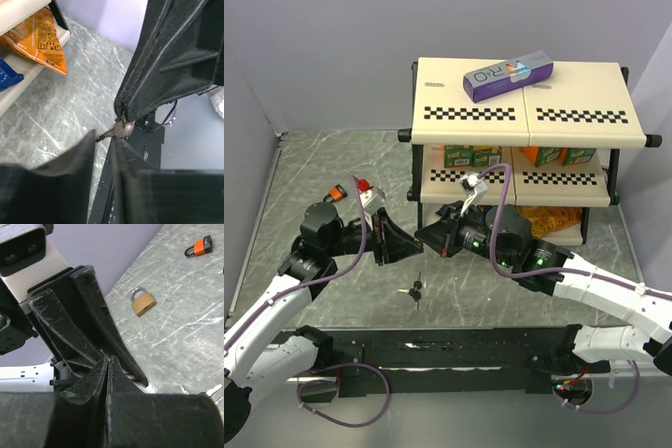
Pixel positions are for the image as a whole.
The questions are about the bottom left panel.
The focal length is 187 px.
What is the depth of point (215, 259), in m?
0.477
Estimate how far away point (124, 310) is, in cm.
60.9
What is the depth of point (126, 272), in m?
0.685
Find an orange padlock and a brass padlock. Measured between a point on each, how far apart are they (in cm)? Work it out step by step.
Orange padlock: at (199, 246), depth ≈ 50.1 cm
Brass padlock: at (142, 302), depth ≈ 55.0 cm
Difference in the image plane ≈ 20.7 cm
Depth difference = 55.0 − 50.1 = 4.9 cm
Total distance = √(difference in the image plane² + depth difference²) = √(20.7² + 4.9²) = 21.3 cm
